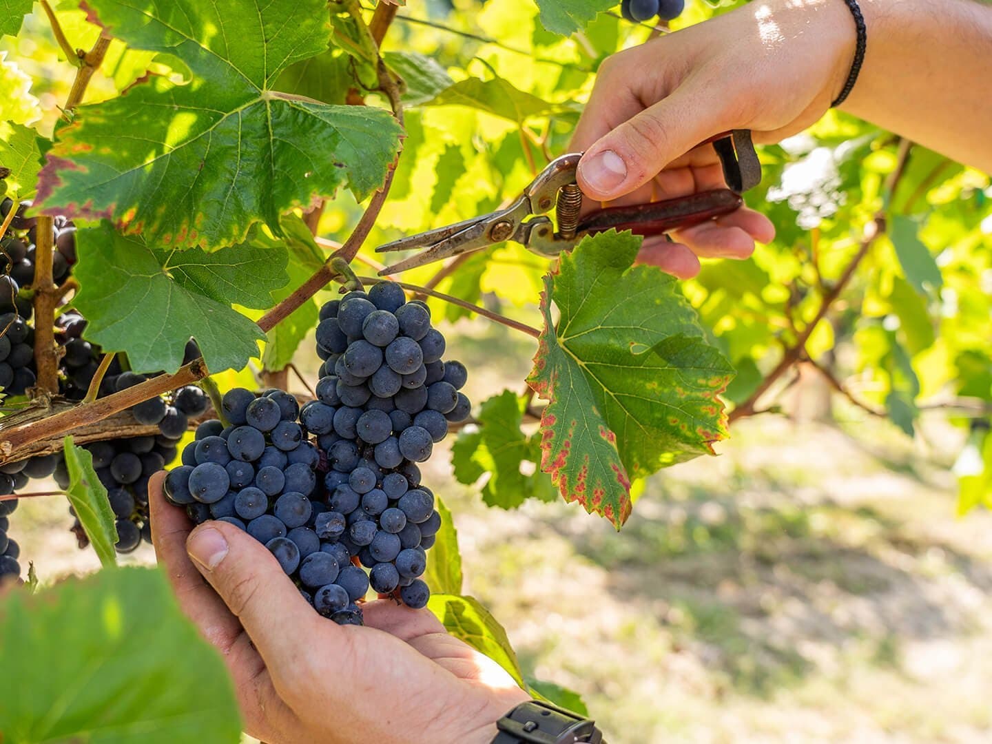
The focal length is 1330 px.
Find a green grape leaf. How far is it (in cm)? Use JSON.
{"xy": [623, 376], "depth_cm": 60.9}
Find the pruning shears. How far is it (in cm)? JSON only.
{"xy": [570, 207], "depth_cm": 65.6}
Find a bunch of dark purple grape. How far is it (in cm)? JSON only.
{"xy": [381, 430], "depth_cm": 54.4}
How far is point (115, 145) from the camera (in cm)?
50.2
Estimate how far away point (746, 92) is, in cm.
65.2
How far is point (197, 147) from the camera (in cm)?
52.3
